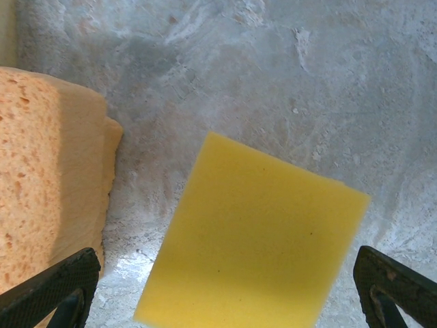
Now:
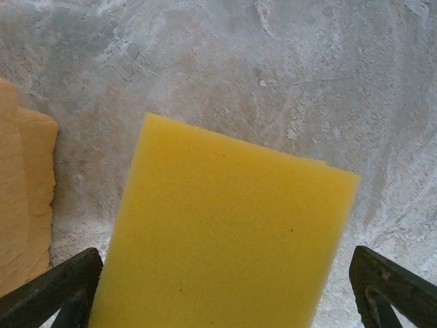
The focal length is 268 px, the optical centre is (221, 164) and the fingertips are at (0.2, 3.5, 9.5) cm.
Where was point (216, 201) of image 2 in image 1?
[255, 203]
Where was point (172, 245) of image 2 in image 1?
[218, 233]
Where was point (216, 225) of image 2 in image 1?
[251, 223]
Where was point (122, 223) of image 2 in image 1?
[179, 213]
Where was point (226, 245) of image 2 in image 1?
[260, 238]
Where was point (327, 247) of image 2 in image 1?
[338, 252]
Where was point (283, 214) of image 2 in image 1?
[306, 219]
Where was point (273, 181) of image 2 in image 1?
[300, 193]
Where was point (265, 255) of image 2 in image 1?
[288, 251]
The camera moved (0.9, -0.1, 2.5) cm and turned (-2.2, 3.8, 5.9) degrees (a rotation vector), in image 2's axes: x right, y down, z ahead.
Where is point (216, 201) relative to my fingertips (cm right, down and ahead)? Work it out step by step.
In image 1: (255, 203)
Lens distortion: small
Without the rotation = (255, 203) rotated by (2.2, -3.8, -5.9) degrees = (240, 190)
Shift in x = 240 − 216 = 24 px
Pixels from centre = 240 − 221 = 19 px
Depth = (focal length × move right − pixels from centre × move ahead) / shift = (268 × 0.9 − 19 × 2.5) / 24 = (241.2 − 47.5) / 24 = 193.7 / 24 = 8.1 cm
Right of the camera = (x − centre x) × depth / focal length = (216 − 221) × 8.1 / 268 = -0.2 cm
Down from the camera = (y − centre y) × depth / focal length = (201 − 164) × 8.1 / 268 = 1.1 cm
From the fingertips = (right, down, depth) − fingertips = (-0.2, 1.1, 8.1) − (0.2, 3.5, 9.5) = (-0.4, -2.4, -1.4) cm
Would closing now pinch that exact spot? no
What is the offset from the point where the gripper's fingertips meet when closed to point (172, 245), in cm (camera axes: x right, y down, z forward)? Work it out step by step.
In image 1: (218, 233)
Lens distortion: small
Without the rotation = (218, 233) rotated by (2.2, -3.8, -5.9) degrees = (207, 223)
Shift in x = 207 − 172 = 35 px
Pixels from centre = 207 − 221 = -14 px
Depth = (focal length × move right − pixels from centre × move ahead) / shift = (268 × 0.9 − (-14) × 2.5) / 35 = (241.2 − (-35)) / 35 = 276.2 / 35 = 7.9 cm
Right of the camera = (x − centre x) × depth / focal length = (172 − 221) × 7.9 / 268 = -1.4 cm
Down from the camera = (y − centre y) × depth / focal length = (245 − 164) × 7.9 / 268 = 2.4 cm
From the fingertips = (right, down, depth) − fingertips = (-1.4, 2.4, 7.9) − (0.2, 3.5, 9.5) = (-1.6, -1.1, -1.6) cm
Would closing now pinch that exact spot? maybe
